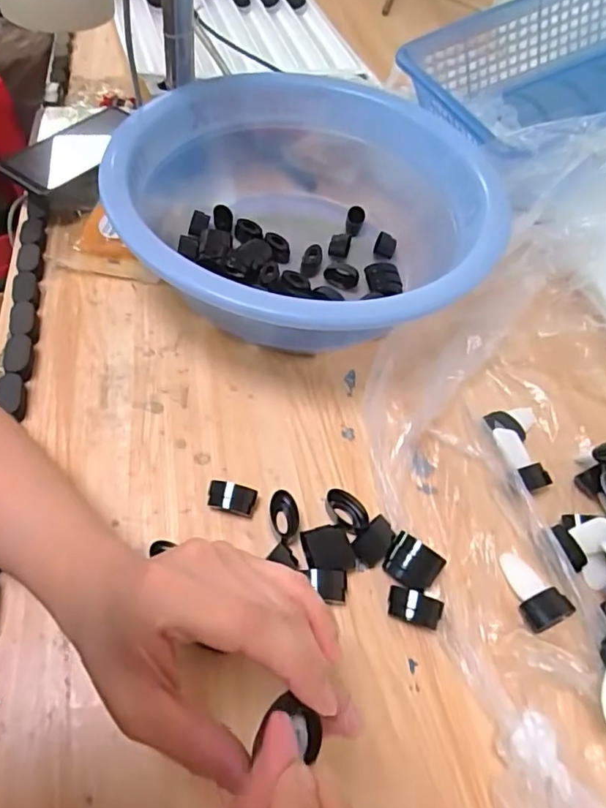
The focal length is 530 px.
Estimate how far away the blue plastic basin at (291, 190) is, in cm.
50.1
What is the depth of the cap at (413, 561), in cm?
35.8
